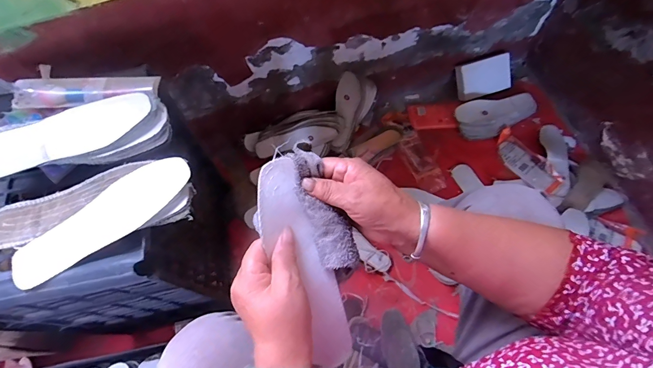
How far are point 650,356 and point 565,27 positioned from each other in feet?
3.201

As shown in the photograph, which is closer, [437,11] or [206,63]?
[206,63]

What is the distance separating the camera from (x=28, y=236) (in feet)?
1.413

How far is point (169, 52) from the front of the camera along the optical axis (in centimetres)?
67.9

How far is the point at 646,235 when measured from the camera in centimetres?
86.1

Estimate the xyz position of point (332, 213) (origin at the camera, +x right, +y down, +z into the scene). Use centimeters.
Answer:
(0.6, 2.9, 34.3)

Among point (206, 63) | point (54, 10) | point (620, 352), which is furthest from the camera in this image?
point (206, 63)

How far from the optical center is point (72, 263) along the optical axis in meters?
0.416

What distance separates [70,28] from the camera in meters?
0.592

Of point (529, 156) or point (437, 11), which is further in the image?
point (529, 156)

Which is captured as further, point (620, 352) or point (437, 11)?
point (437, 11)

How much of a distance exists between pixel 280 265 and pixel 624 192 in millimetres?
1008

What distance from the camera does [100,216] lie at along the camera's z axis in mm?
439

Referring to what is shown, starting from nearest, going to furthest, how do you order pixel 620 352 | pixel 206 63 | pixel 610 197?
pixel 620 352 → pixel 206 63 → pixel 610 197

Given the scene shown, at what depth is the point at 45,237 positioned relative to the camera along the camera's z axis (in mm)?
431

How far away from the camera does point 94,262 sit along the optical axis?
0.427 meters

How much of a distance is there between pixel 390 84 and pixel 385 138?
16.3 cm

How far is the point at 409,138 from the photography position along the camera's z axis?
0.992m

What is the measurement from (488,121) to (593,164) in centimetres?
28.8

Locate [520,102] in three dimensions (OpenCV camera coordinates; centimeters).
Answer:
(56.1, -23.5, 101.2)

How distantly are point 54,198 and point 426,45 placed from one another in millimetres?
863

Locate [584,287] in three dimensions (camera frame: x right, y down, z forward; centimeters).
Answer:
(24.2, 9.7, 32.8)

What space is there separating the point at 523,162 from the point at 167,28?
0.918 metres
